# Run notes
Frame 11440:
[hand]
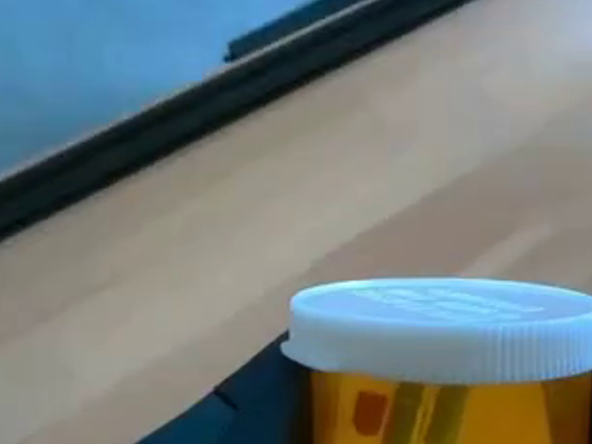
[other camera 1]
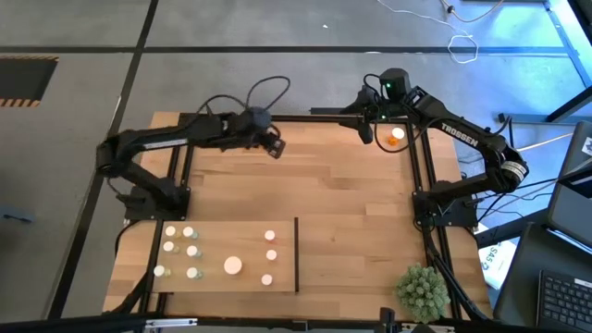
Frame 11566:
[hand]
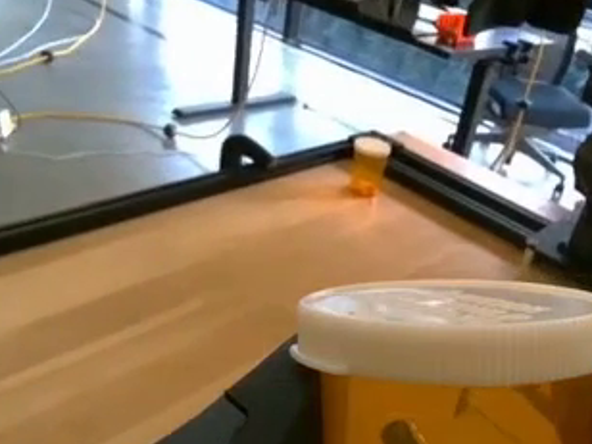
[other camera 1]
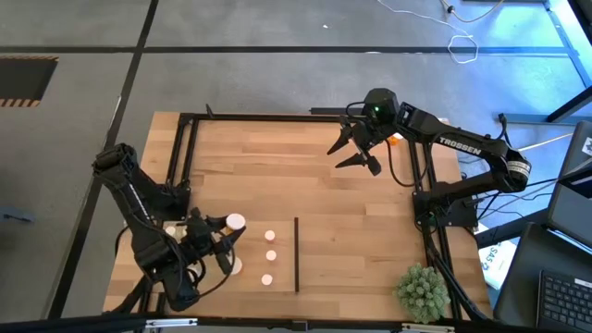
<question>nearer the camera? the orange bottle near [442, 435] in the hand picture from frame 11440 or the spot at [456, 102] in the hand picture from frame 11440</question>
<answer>The orange bottle near [442, 435] in the hand picture from frame 11440.</answer>
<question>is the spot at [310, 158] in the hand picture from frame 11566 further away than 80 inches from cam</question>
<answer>No.</answer>
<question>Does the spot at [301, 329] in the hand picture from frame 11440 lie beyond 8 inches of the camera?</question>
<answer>No.</answer>
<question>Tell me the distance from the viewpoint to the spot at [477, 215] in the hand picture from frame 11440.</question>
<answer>15.1 inches.</answer>
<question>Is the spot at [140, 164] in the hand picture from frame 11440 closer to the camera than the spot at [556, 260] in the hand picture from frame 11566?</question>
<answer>Yes.</answer>
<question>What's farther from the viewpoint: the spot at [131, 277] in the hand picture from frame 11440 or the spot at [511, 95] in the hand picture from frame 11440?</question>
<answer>The spot at [511, 95] in the hand picture from frame 11440.</answer>
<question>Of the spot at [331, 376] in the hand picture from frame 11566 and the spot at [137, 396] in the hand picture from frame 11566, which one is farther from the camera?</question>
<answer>The spot at [137, 396] in the hand picture from frame 11566.</answer>
